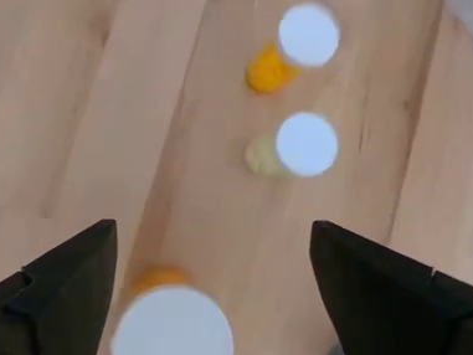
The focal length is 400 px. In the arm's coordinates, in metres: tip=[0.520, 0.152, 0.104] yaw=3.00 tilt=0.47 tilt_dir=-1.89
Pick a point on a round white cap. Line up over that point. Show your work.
Round white cap: at (174, 338)
Spot straight below the gripper: (182, 222)
Gap right in the image: about -0.008 m
Gap up in the image: about -0.041 m
Image right, in the arm's axes = (cos(yaw), sin(yaw)) = (cos(3.00), sin(3.00)) = (-0.990, 0.141)
Image up, in the arm's axes = (-sin(yaw), cos(yaw)) = (-0.141, -0.990)
Move = gap right * image right + gap up * image up = -0.008 * (-0.990, 0.141) + (-0.041) * (-0.141, -0.990) = (0.014, 0.039) m
Target = tip + move = (0.520, 0.152) + (0.014, 0.039) = (0.534, 0.191) m
Distance to move = sqrt(0.014^2 + 0.039^2) = 0.041 m
Lined up before the move (within 0.02 m)? 0.041 >= 0.02, so no
